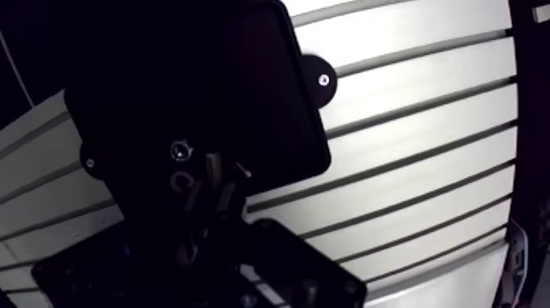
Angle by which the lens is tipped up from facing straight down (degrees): 24
